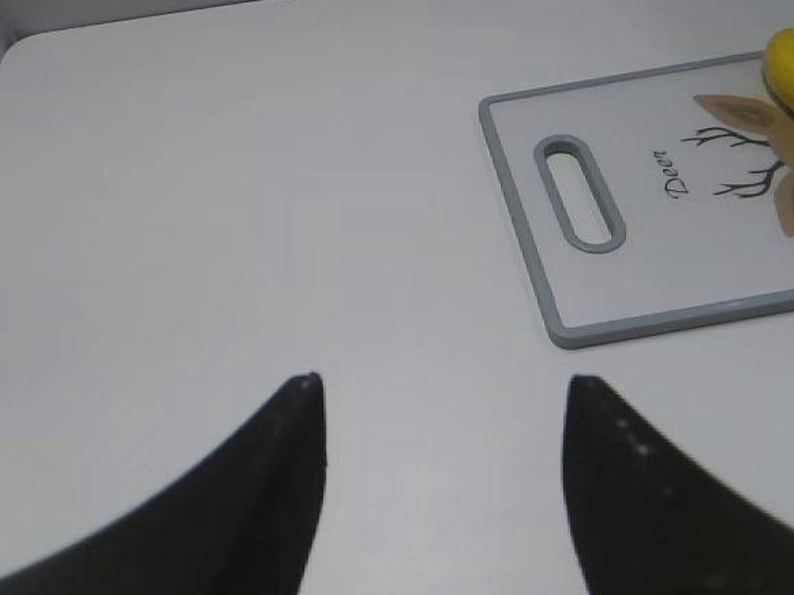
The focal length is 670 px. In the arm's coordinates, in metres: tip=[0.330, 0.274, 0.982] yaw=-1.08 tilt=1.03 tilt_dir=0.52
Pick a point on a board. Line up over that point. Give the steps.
Board: pixel (536, 269)
Spot straight below the gripper: below the image
Error right in the image ≈ 0.052 m
Error up in the image ≈ 0.199 m
Image right, in the arm's axes = (cos(yaw), sin(yaw)) = (cos(-1.08), sin(-1.08)) = (0.471, -0.882)
Image up, in the arm's axes = (-sin(yaw), cos(yaw)) = (0.882, 0.471)
Move = error right × image right + error up × image up = 0.052 × (0.471, -0.882) + 0.199 × (0.882, 0.471) = (0.200, 0.048) m
New position = tip + move = (0.330, 0.274) + (0.200, 0.048) = (0.530, 0.322) m
Length of the move = √(0.200² + 0.048²) = 0.206 m
Already lined up (within 0.02 m)? 0.206 ≥ 0.02, so no
